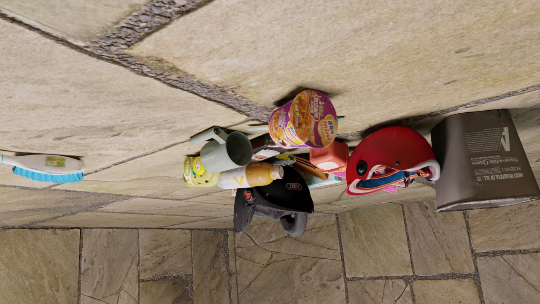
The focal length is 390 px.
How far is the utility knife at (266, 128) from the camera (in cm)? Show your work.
Edges: (248, 128), (344, 118)
True size across the line of sight ≈ 21.6 cm
Size in pixels = √((344 - 248)² + (128 - 118)²) = 97 px
Depth = focal length · true size / size in pixels = 390 · 21.6 / 97 = 86.8 cm
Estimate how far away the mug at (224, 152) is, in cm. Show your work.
Edges: (190, 143), (251, 144)
True size across the line of sight ≈ 14.4 cm
Size in pixels = √((251 - 190)² + (144 - 143)²) = 61 px
Depth = focal length · true size / size in pixels = 390 · 14.4 / 61 = 92.1 cm
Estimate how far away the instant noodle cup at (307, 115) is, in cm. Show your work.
Edges: (268, 122), (338, 121)
True size across the line of sight ≈ 13.4 cm
Size in pixels = √((338 - 268)² + (122 - 121)²) = 70 px
Depth = focal length · true size / size in pixels = 390 · 13.4 / 70 = 74.7 cm
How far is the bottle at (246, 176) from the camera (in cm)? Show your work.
Edges: (218, 179), (283, 171)
True size across the line of sight ≈ 18.0 cm
Size in pixels = √((283 - 218)² + (179 - 171)²) = 65 px
Depth = focal length · true size / size in pixels = 390 · 18.0 / 65 = 108.0 cm
